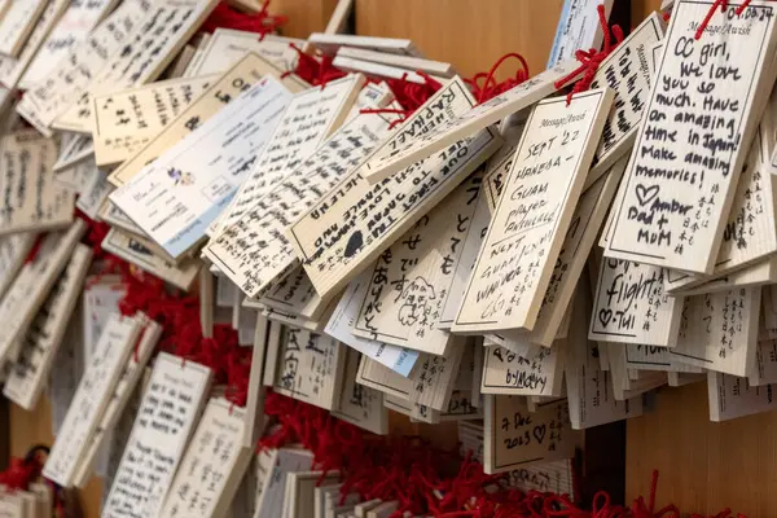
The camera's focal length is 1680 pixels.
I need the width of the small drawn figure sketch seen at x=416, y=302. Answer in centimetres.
Roughly 1.6 cm.
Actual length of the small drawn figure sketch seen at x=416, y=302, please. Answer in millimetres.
It comes to about 25 mm.
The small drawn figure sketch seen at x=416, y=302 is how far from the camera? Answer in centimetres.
Roughly 87.5 cm.
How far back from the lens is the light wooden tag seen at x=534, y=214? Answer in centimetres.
I'd say 80.8 cm.
